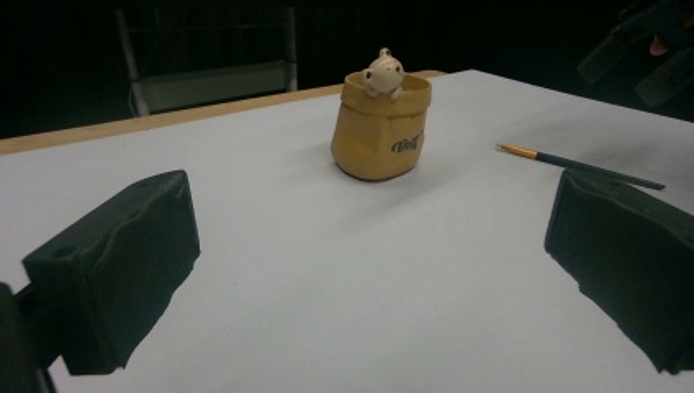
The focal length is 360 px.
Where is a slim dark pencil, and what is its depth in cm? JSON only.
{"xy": [524, 151], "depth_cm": 37.2}
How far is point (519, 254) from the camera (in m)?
0.24
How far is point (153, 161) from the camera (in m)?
0.33
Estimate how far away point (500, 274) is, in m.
0.22
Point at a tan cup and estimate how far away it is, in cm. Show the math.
Location: (377, 144)
Opposite edges: (337, 119), (422, 133)
Size in the image = √((422 - 337)² + (133 - 119)²) = 86 px
Physical size ≈ 7.5 cm
Depth = focal length · physical size / size in the image = 360 · 7.5 / 86 = 31.4 cm
